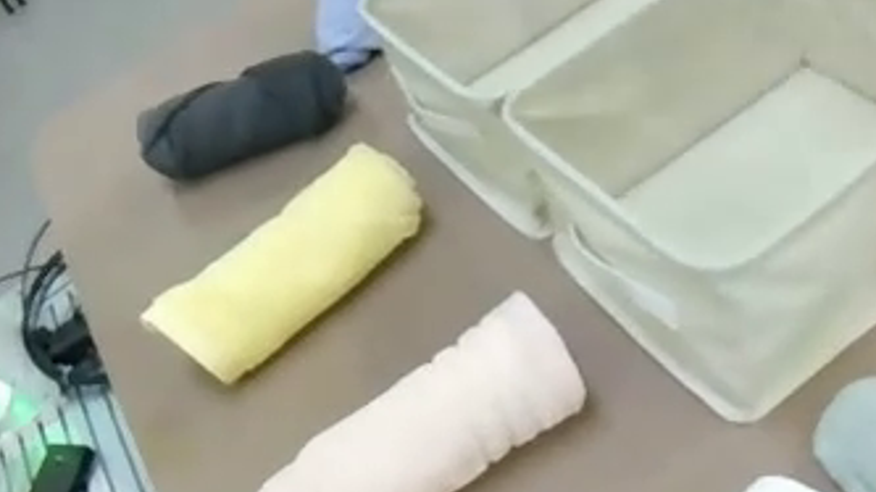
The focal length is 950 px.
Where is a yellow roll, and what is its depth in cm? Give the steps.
Position in the image: (288, 272)
Opposite edges: (184, 349), (409, 176)
Apparent size = √((409 - 184)² + (349 - 176)²) = 284 px
Physical size ≈ 21.8 cm
Depth = focal length · physical size / apparent size = 950 · 21.8 / 284 = 72.9 cm
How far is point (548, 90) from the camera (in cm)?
62.2
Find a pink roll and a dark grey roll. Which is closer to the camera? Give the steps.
Pink roll: pixel (374, 474), depth ≈ 55.8 cm
Dark grey roll: pixel (282, 101), depth ≈ 86.4 cm
Comparison: 55.8 < 86.4
Closer: pink roll
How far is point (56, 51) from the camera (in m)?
3.32
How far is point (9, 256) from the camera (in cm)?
258.4
